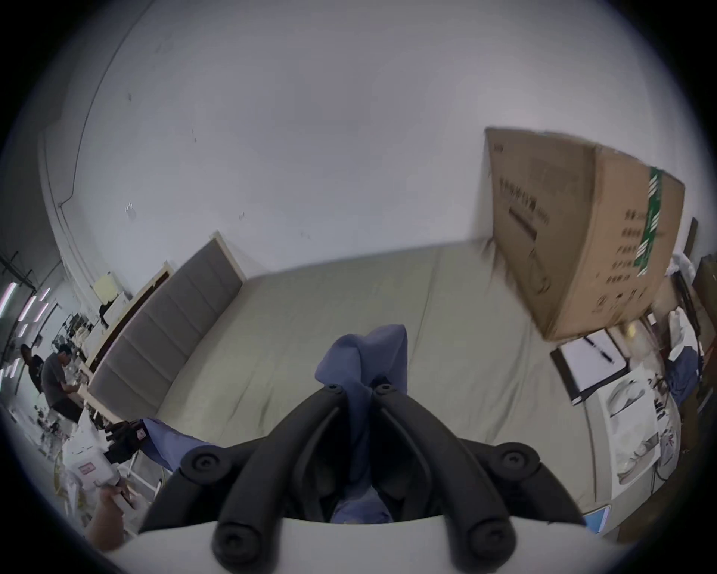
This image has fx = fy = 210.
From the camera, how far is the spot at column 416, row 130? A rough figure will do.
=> 68 centimetres
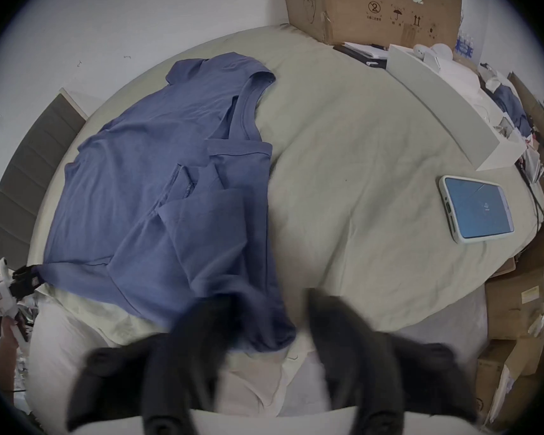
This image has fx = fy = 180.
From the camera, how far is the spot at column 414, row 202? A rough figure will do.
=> 14 centimetres
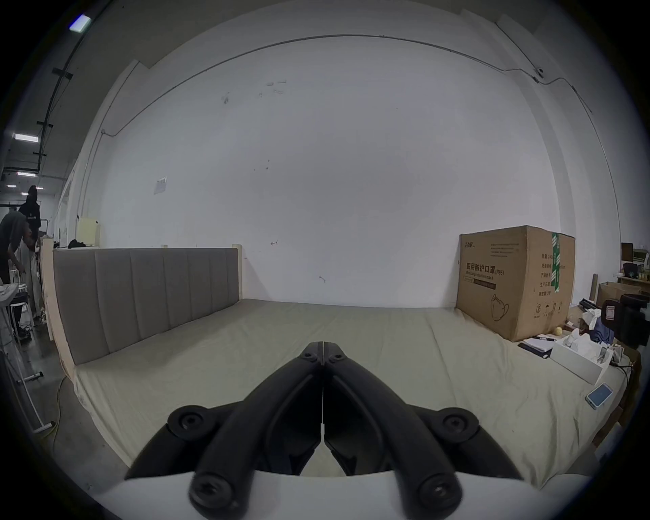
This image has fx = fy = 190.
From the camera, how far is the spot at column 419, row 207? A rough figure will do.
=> 112 centimetres
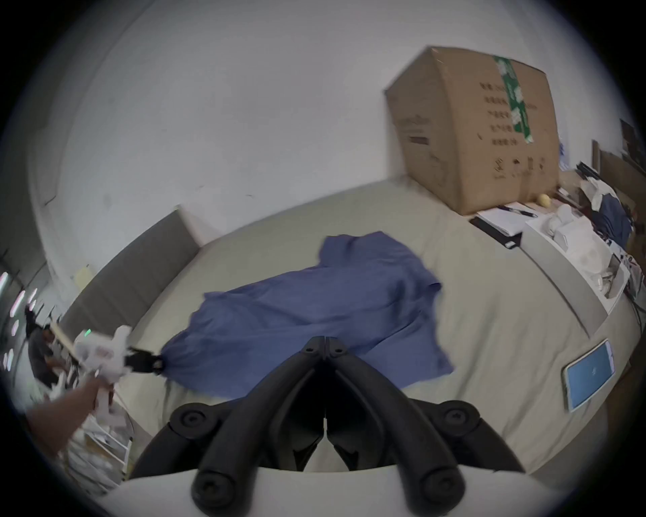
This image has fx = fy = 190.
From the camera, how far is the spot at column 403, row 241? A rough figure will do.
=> 46 centimetres
